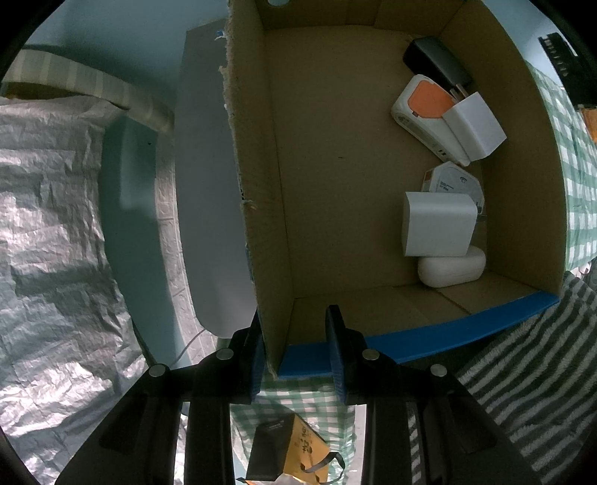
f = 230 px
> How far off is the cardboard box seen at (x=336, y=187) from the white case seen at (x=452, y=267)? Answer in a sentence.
Taking depth into account, the white case seen at (x=452, y=267) and the cardboard box seen at (x=336, y=187) are 11.9 centimeters apart.
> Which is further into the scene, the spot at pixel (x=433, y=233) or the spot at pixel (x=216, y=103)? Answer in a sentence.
Of the pair the spot at pixel (x=433, y=233) and the spot at pixel (x=216, y=103), the one farther out is the spot at pixel (x=216, y=103).
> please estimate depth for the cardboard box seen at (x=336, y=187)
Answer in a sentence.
The cardboard box seen at (x=336, y=187) is at a depth of 18.5 centimeters.
